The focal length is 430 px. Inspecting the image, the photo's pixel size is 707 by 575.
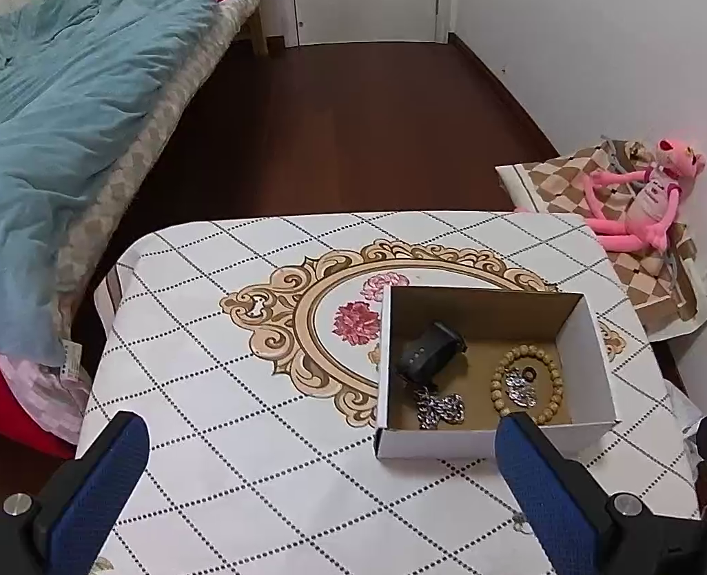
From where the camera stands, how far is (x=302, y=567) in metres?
0.255

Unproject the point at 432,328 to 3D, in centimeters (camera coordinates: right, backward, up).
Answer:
(6.2, -32.8, -3.2)

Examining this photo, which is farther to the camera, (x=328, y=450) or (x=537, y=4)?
(x=537, y=4)

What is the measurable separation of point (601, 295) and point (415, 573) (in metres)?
0.340

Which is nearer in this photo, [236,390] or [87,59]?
[236,390]

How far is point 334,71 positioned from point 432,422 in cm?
188.2

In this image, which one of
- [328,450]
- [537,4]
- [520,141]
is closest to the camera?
[328,450]

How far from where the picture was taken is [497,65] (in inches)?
63.12

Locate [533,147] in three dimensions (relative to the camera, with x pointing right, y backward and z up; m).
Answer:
(0.674, -1.411, 0.515)

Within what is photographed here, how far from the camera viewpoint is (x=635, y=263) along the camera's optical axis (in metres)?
0.737

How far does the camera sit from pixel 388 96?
1.643 meters

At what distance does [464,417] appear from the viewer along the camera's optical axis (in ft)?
1.082

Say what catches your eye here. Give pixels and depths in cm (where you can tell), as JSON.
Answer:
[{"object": "open cardboard box", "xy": [443, 445], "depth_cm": 27.5}, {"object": "black band", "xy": [430, 351]}, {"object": "wooden bead bracelet", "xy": [526, 387]}]

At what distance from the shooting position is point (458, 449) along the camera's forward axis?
0.285 metres

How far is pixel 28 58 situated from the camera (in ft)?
3.062

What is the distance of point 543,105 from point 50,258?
4.869ft

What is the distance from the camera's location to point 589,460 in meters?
0.300

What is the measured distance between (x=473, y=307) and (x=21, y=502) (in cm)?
33.1
